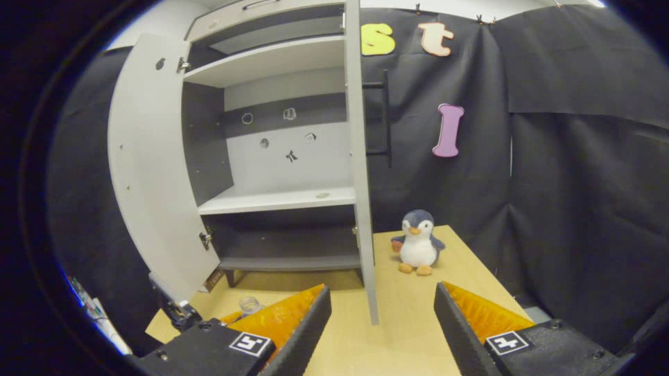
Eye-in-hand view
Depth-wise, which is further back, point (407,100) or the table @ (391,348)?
point (407,100)
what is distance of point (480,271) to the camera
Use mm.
650
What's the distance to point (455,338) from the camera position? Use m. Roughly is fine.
0.07
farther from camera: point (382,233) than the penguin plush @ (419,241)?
Yes
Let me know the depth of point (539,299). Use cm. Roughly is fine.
62
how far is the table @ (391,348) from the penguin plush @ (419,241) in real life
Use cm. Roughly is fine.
42
